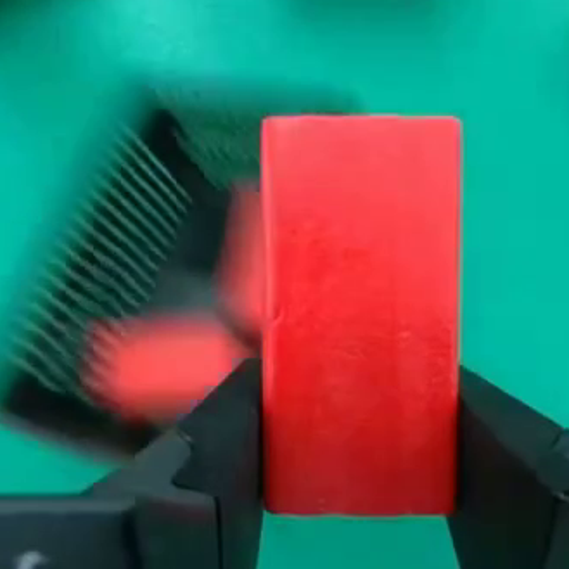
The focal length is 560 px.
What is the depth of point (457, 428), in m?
0.083
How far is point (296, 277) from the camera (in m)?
0.083
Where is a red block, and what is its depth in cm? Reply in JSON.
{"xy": [358, 308], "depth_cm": 8.2}
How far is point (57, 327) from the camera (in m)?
0.226
